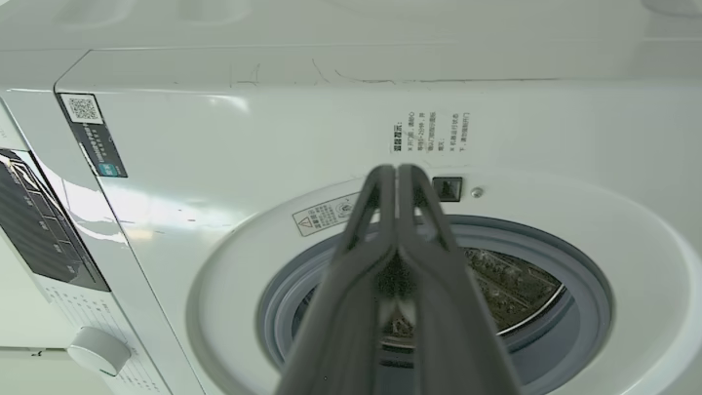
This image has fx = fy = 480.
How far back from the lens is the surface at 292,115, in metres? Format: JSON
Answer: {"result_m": 0.296}
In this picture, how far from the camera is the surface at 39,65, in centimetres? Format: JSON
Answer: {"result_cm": 31.5}
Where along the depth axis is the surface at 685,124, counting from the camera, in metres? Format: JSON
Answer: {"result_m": 0.281}
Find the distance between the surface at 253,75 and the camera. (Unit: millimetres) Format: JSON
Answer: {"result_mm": 292}
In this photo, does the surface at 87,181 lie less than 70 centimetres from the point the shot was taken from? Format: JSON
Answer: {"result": true}
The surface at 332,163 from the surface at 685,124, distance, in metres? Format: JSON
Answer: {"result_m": 0.226}
